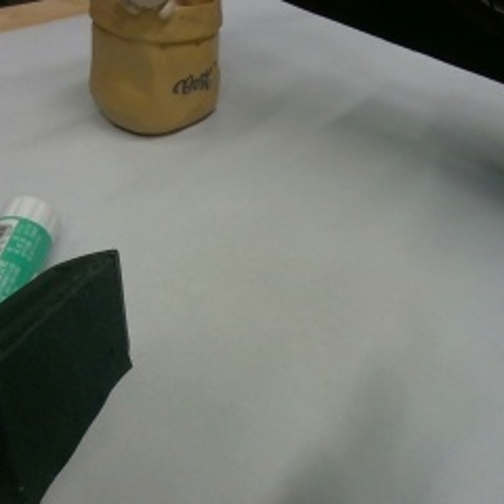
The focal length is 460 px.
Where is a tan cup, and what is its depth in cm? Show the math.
Position in the image: (154, 61)
Endpoints: (91, 68), (217, 68)
Apparent span = 217 - 91 = 126 px
Real span ~ 7.6 cm
Distance from the camera = focal length * real span / apparent span = 460 * 7.6 / 126 = 27.7 cm
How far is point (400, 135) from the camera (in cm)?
34.5
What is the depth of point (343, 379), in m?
0.19
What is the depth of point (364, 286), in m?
0.23
